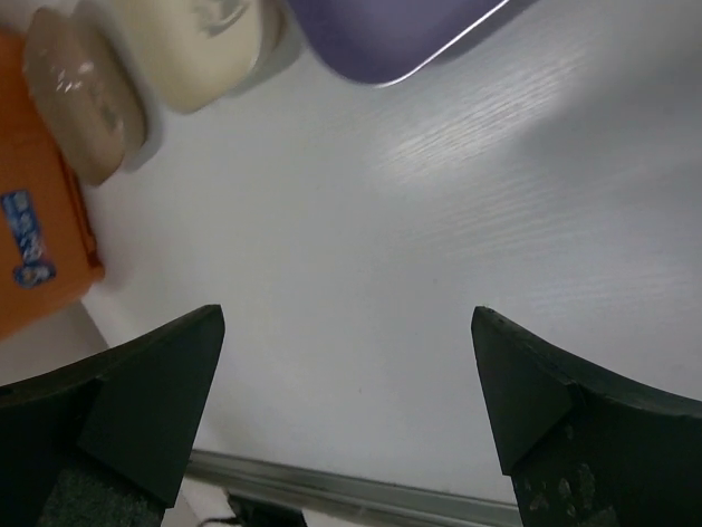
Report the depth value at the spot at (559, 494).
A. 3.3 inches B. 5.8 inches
A. 3.3 inches
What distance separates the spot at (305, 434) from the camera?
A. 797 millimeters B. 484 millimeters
B. 484 millimeters
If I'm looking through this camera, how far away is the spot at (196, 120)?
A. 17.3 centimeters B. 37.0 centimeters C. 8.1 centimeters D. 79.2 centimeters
B. 37.0 centimeters
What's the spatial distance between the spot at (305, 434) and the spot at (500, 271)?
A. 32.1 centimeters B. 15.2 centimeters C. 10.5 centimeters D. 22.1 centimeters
A. 32.1 centimeters
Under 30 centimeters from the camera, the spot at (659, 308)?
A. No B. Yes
B. Yes
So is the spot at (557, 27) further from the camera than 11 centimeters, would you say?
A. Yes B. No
A. Yes
